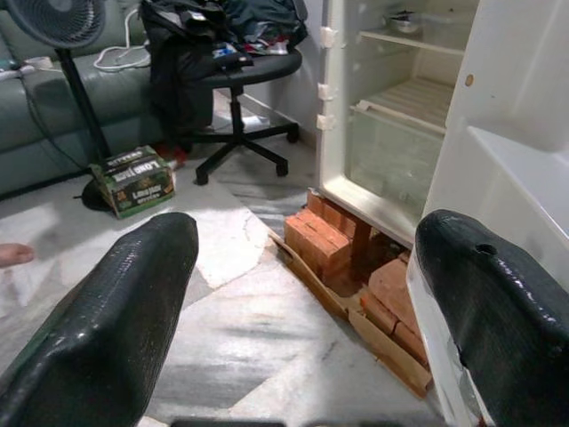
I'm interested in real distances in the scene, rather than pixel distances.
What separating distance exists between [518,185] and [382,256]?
0.77 m

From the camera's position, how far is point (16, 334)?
96.7 cm

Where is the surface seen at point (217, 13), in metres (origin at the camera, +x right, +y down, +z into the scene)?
(-0.232, -0.671, 1.204)

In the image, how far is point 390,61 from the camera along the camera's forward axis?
948 millimetres

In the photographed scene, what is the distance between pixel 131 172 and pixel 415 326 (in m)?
1.07

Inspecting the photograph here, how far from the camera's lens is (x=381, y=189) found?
0.97 meters

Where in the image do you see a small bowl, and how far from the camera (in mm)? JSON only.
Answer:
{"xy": [404, 20], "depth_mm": 801}

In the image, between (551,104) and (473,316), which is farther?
(551,104)

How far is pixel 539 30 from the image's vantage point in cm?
40.1

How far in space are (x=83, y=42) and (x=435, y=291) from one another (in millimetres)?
1343

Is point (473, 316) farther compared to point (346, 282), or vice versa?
point (346, 282)

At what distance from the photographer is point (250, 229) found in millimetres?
1262

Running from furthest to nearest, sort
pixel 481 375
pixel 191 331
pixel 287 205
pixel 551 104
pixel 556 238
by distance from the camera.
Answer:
pixel 287 205
pixel 191 331
pixel 551 104
pixel 556 238
pixel 481 375

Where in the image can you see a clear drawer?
[391, 165]

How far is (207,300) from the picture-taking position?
103.0 cm

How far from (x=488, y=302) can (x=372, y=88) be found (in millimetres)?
973

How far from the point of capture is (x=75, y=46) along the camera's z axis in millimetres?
1103

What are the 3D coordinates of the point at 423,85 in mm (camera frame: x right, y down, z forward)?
(368, -343, 962)

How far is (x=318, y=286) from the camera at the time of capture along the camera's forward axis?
3.290 feet
